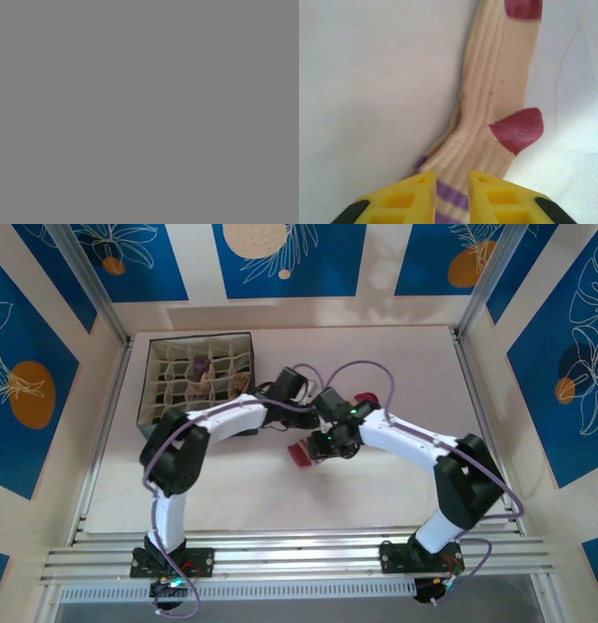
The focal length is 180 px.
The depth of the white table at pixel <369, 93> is 132 millimetres.
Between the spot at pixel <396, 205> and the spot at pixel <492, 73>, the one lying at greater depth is the spot at pixel <492, 73>.
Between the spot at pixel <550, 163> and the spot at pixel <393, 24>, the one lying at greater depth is the spot at pixel <550, 163>.
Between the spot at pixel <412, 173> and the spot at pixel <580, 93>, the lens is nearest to the spot at pixel <412, 173>.
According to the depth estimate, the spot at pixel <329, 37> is 121 millimetres from the camera.
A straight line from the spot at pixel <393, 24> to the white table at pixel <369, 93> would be 56 millimetres long.
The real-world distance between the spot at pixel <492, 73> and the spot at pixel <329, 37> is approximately 137 millimetres.
